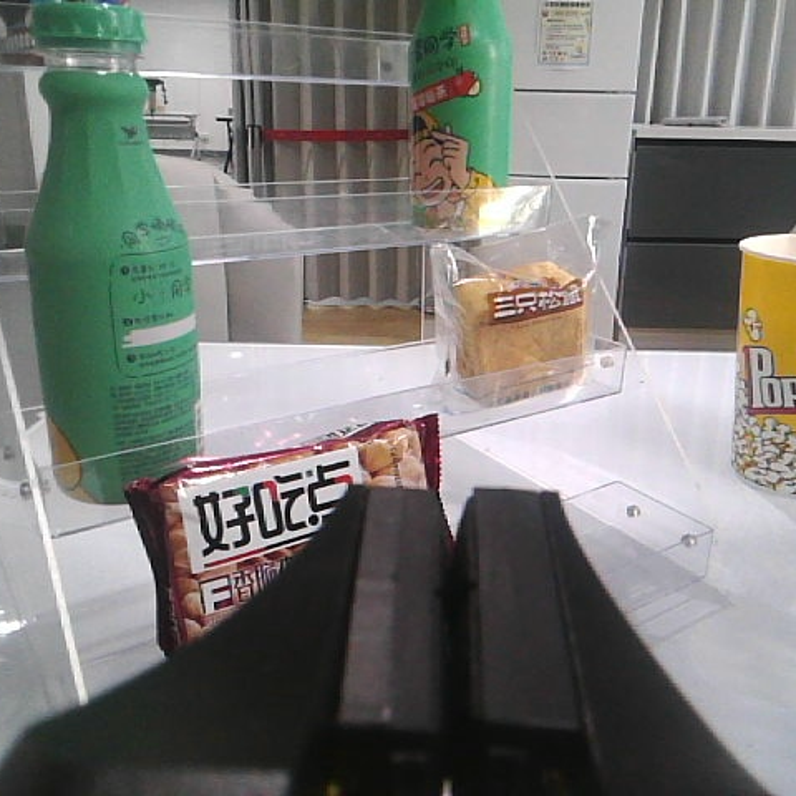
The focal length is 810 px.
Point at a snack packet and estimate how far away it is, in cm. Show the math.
Pixel: (223, 523)
Edges: (150, 568), (403, 419)
Size in the image = sqrt((403 - 150)**2 + (568 - 419)**2) = 294 px
Real size ~ 12.6 cm
Depth = focal length * real size / size in the image = 810 * 12.6 / 294 = 34.7 cm
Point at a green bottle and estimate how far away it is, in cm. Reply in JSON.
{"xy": [108, 256], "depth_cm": 32.5}
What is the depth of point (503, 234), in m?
0.531
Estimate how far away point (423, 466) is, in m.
0.387
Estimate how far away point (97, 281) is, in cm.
32.7
